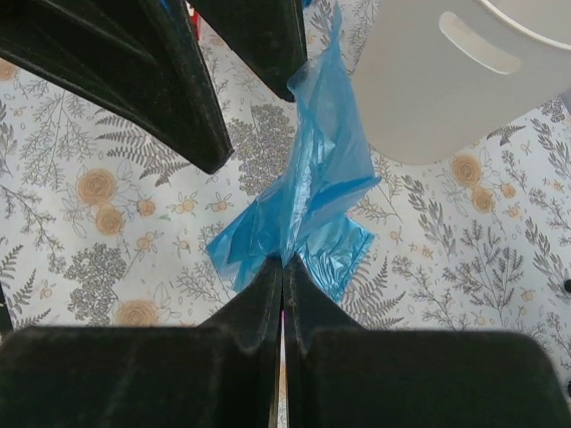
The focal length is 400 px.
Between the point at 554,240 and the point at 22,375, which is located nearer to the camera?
the point at 22,375

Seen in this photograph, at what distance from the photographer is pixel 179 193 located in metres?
0.427

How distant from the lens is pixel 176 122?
0.379 feet

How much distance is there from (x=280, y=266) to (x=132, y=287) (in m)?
0.319

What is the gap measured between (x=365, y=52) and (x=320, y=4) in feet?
0.514

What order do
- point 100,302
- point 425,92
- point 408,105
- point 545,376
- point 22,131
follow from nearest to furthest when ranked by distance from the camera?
point 545,376
point 425,92
point 408,105
point 100,302
point 22,131

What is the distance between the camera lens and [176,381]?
3.2cm

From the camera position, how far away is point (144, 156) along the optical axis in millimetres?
431

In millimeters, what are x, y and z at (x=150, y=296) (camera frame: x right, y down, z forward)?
(-138, 84, 401)

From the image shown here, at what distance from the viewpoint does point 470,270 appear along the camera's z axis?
0.449 metres

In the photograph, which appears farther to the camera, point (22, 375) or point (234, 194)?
point (234, 194)

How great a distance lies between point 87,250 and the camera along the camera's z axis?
0.403 meters

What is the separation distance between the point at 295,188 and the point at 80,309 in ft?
1.139

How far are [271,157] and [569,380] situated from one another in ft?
1.365

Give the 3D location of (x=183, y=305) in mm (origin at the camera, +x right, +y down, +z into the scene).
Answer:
(-104, 93, 403)

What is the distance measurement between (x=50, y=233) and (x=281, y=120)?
0.275 metres

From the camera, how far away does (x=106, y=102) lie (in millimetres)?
117

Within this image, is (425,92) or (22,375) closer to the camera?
(22,375)

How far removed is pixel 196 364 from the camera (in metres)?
0.032

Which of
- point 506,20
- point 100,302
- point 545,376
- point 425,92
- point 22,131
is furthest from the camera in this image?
point 22,131

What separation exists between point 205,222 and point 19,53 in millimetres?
321

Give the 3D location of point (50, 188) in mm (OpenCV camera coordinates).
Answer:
(-247, -26, 412)

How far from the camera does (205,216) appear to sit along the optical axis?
1.396ft
